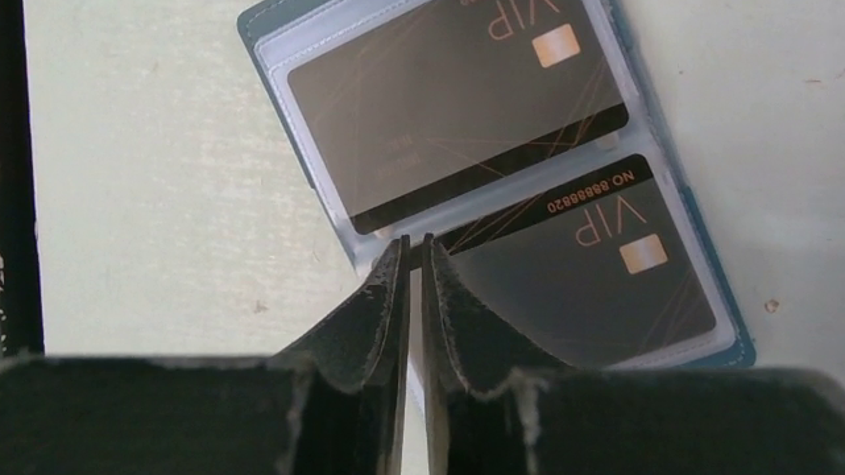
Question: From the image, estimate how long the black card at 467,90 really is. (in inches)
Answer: Approximately 3.3 in.

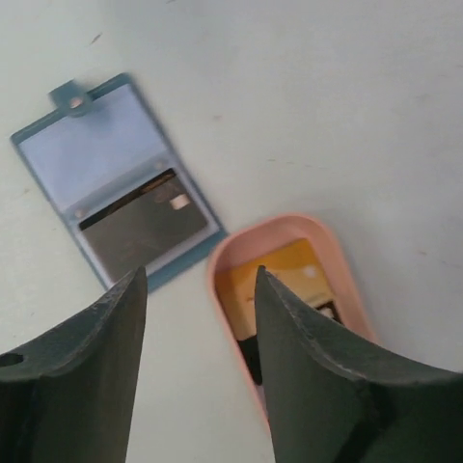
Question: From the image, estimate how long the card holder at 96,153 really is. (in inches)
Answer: Approximately 6.5 in.

